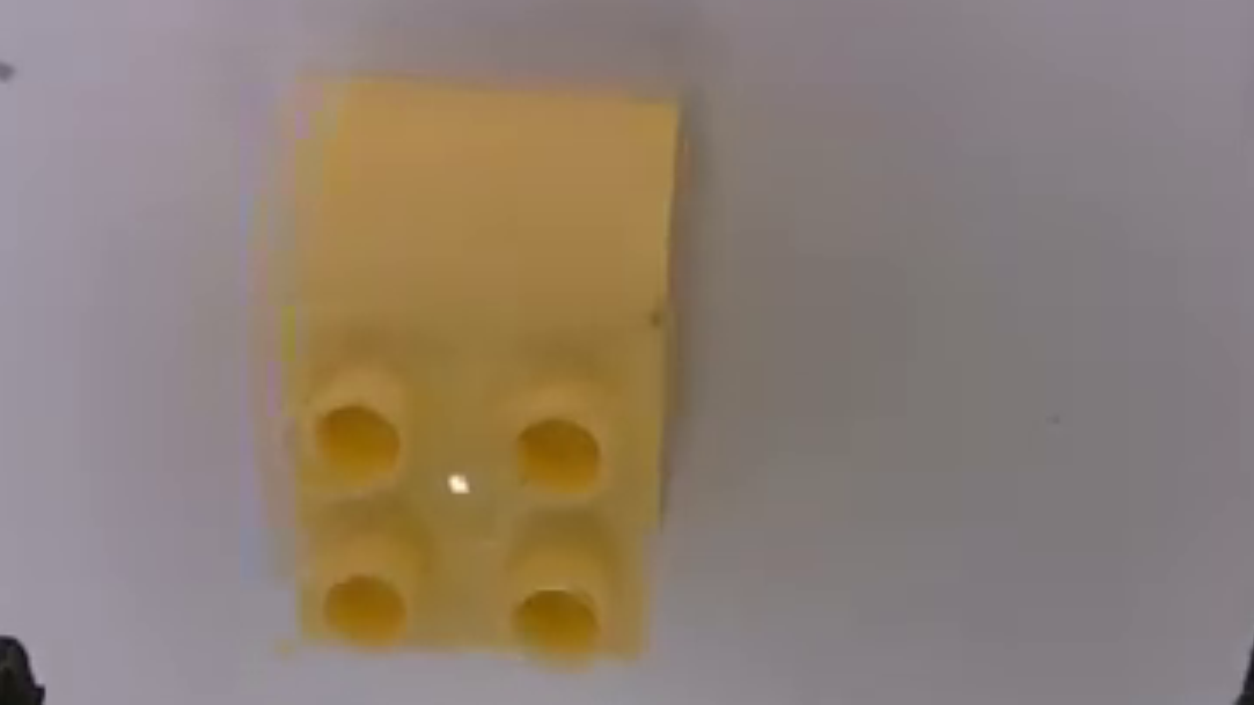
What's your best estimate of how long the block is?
4.8 centimeters.
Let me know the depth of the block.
10.8 centimeters.
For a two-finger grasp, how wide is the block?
3.2 centimeters.
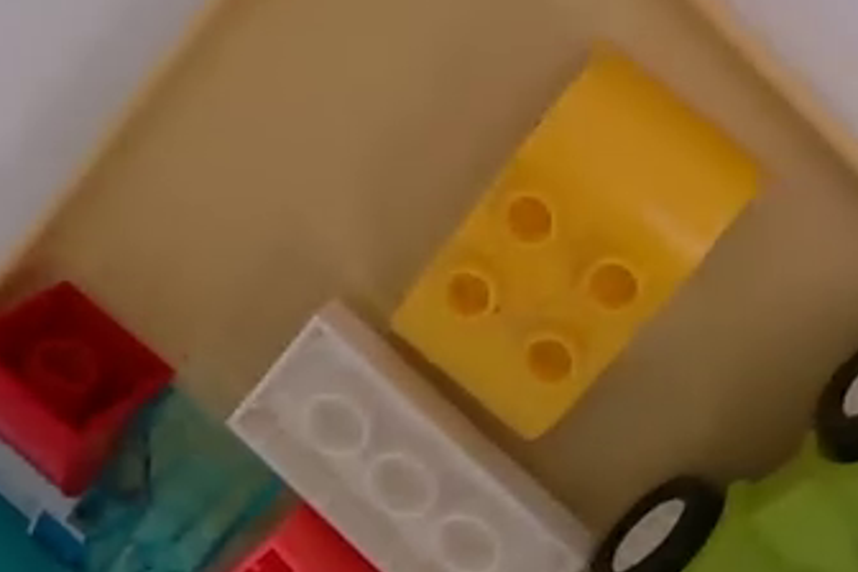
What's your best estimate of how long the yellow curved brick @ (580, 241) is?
5.9 centimeters.
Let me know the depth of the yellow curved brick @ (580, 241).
15.0 centimeters.
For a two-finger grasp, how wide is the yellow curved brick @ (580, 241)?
3.1 centimeters.
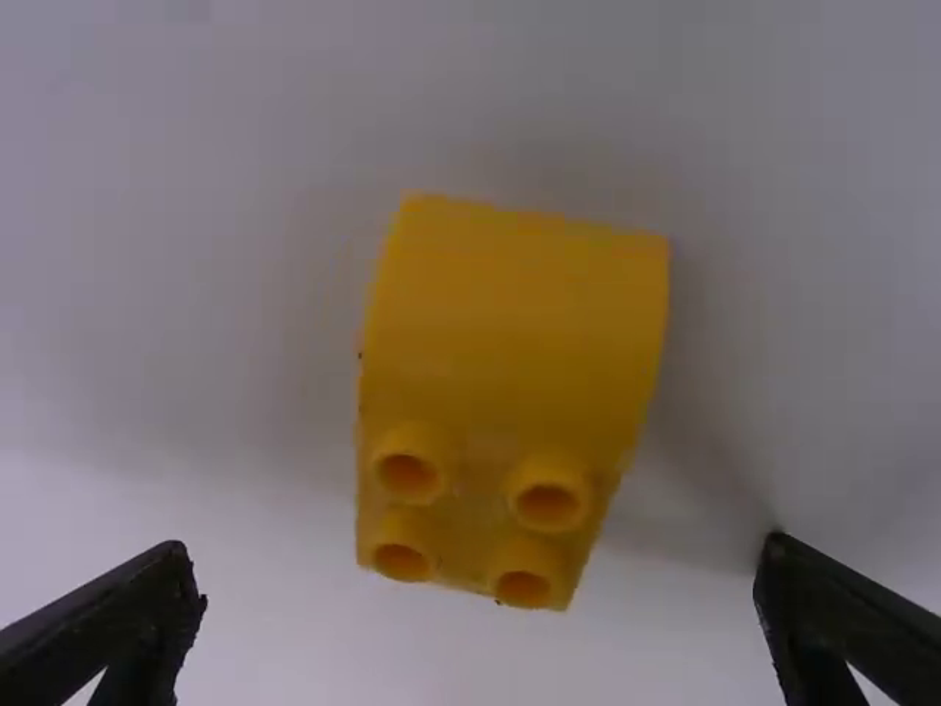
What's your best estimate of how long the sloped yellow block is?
5.0 centimeters.
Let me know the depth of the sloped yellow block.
6.0 centimeters.
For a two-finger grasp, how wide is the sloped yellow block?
3.0 centimeters.
